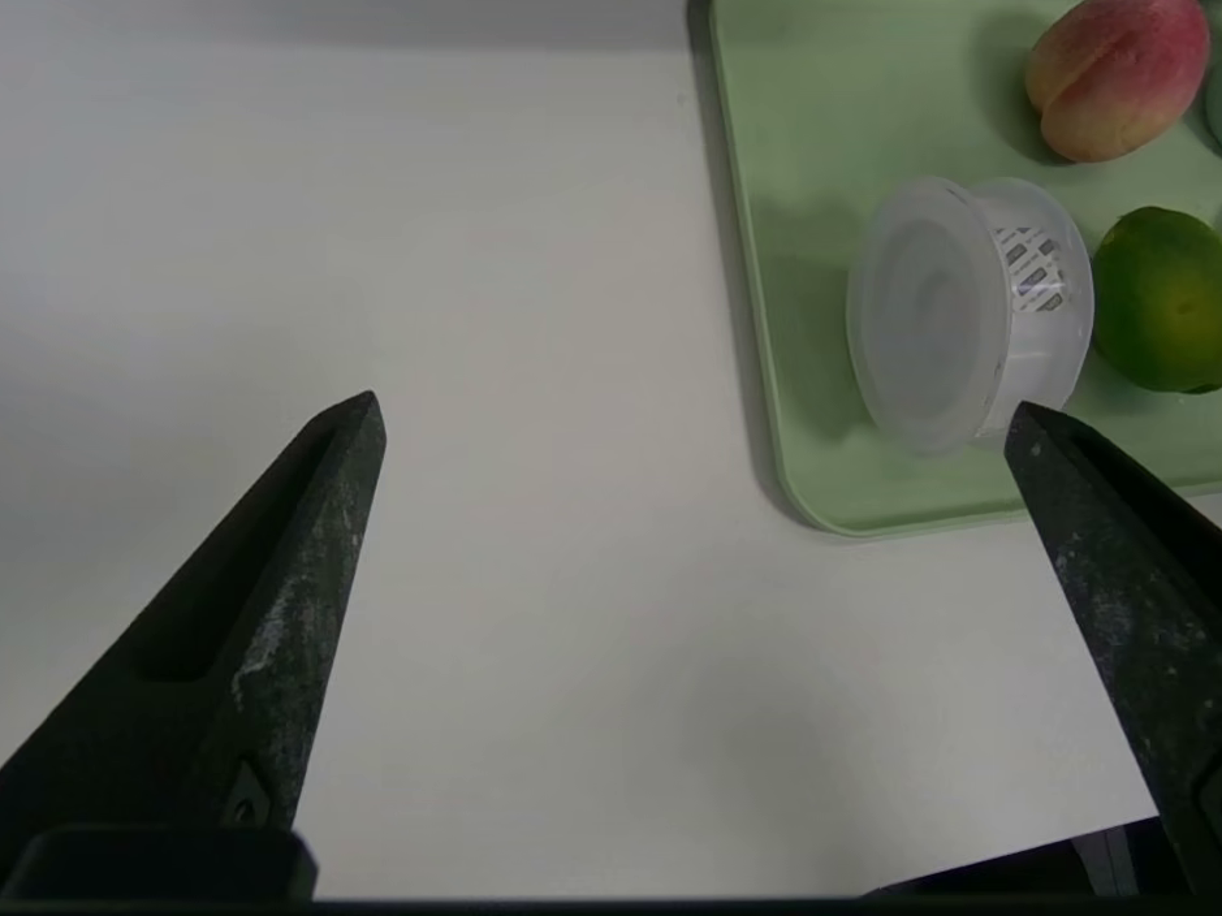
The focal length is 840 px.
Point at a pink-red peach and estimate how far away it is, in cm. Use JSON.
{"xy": [1118, 61], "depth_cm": 35.6}
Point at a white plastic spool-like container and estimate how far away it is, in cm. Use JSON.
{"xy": [974, 267], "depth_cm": 28.4}
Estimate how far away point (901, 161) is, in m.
0.394
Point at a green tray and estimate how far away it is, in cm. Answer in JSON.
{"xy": [869, 65], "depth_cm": 39.8}
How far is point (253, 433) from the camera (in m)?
0.306
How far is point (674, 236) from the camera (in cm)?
36.1
